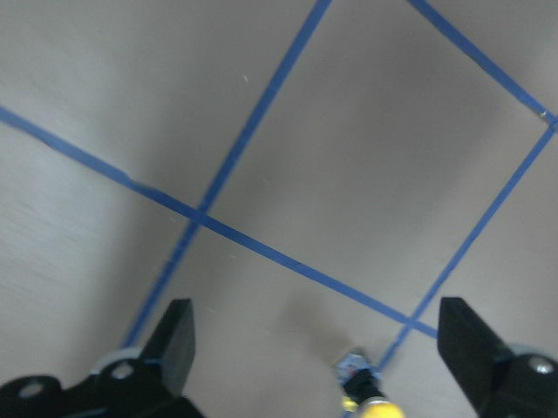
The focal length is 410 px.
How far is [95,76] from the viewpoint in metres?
0.297

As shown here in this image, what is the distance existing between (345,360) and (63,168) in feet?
1.035

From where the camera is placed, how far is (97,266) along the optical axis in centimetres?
34.2

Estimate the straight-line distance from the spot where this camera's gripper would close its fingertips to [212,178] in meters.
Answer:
0.202

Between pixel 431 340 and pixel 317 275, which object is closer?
pixel 317 275

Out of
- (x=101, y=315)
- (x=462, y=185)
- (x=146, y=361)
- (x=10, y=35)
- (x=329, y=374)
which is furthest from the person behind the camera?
(x=329, y=374)

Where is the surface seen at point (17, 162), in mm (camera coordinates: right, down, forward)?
(-202, -34, 306)

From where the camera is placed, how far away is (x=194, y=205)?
34.1cm

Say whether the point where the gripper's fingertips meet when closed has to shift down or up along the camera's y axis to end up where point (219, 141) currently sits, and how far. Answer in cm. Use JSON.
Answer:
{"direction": "up", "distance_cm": 9.2}

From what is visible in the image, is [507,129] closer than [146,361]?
No

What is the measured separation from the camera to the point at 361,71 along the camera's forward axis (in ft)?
1.087

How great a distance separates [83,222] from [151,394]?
27.8 centimetres

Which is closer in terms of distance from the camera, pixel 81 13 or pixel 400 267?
pixel 81 13

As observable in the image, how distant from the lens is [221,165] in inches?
13.18

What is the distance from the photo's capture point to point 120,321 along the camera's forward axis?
36.1 cm

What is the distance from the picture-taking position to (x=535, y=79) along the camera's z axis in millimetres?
362

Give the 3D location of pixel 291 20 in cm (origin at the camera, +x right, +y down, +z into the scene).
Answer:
(0.4, -14.3, 31.0)

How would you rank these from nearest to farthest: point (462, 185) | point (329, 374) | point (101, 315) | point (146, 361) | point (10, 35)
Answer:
point (146, 361) → point (10, 35) → point (101, 315) → point (462, 185) → point (329, 374)

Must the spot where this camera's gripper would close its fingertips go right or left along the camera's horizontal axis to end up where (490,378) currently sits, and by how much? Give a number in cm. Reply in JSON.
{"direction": "right", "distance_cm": 4.2}

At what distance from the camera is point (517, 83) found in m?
0.360

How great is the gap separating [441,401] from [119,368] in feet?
1.510

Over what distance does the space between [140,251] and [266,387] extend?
0.622 feet

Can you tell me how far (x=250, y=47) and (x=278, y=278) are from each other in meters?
0.200

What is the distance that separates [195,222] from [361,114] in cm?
16.7

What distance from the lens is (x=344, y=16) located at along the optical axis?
0.316 meters

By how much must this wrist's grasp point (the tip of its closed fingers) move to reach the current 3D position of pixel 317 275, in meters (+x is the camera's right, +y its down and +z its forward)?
(0.018, 0.025, 0.224)

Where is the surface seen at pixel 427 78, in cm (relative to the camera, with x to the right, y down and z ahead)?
(11.9, -10.9, 34.3)
